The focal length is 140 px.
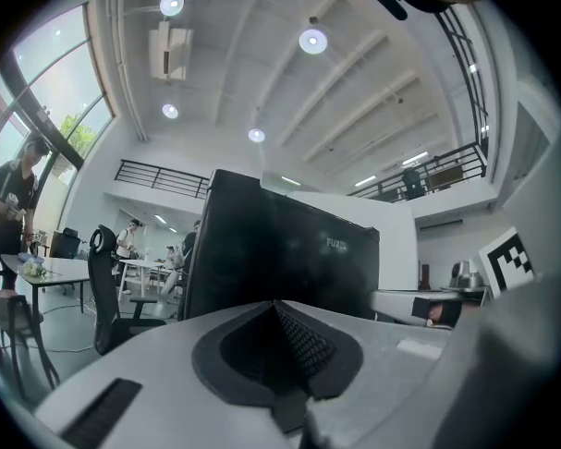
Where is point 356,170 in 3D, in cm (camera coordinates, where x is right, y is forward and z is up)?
(371.5, 622.8, 266.4)

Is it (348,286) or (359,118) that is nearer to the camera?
(348,286)

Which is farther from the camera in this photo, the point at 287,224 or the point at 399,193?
the point at 399,193

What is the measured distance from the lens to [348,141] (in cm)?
497.8

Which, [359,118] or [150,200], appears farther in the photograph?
[359,118]

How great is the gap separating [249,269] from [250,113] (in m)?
5.853

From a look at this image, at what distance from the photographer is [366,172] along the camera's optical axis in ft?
20.142

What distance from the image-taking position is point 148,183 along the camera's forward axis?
3427 millimetres

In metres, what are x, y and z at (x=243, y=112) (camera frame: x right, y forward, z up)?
(-1.279, 4.193, 4.067)

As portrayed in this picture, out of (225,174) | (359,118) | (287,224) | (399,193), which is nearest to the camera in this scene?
(225,174)

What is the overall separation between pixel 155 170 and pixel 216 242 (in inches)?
222.09

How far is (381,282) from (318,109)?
212.97 inches

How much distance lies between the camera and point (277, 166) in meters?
5.843

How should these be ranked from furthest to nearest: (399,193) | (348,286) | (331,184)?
(331,184), (399,193), (348,286)

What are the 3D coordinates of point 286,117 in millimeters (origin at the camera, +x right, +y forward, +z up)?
(274, 4521, 3976)

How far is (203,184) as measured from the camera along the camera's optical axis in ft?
14.055

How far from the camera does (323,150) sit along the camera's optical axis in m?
5.612

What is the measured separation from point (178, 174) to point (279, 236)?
211.27 inches

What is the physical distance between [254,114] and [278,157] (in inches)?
83.37

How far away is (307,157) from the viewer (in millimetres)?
6046

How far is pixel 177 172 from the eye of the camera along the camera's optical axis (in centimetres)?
389.6

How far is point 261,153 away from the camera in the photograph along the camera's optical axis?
5.514 meters

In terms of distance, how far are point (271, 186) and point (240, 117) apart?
2992 mm
